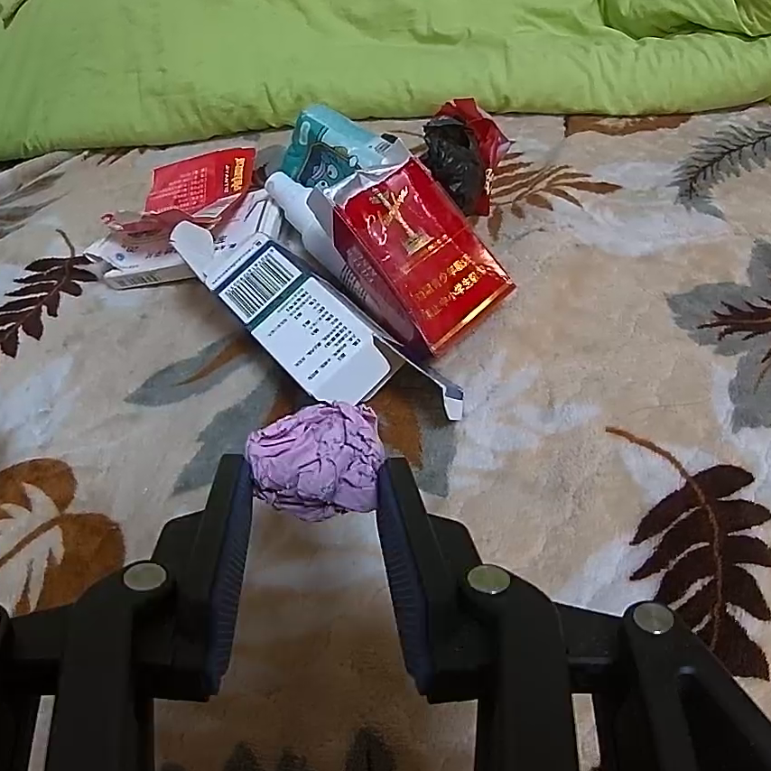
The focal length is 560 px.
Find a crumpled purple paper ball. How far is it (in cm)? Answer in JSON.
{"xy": [314, 462], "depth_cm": 11.8}
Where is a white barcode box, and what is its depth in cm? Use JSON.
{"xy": [301, 319], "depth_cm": 22.0}
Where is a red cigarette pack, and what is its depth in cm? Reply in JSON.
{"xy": [422, 260], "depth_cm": 23.0}
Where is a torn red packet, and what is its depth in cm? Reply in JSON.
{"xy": [197, 183], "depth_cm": 31.9}
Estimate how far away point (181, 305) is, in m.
0.294
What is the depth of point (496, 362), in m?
0.226
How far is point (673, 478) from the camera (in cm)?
16.3
